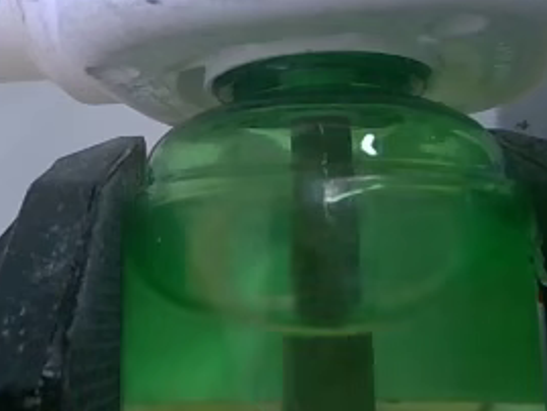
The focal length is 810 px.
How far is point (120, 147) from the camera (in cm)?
9.2
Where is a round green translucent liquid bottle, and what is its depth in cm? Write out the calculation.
Position in the image: (397, 245)
Edges: (127, 266), (537, 266)
Size in pixels = 537 - 127 = 410 px
Physical size: about 3.9 cm
Distance from the camera = focal length * physical size / size in pixels = 810 * 3.9 / 410 = 7.7 cm
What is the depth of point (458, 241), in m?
0.072
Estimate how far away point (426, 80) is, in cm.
8.7
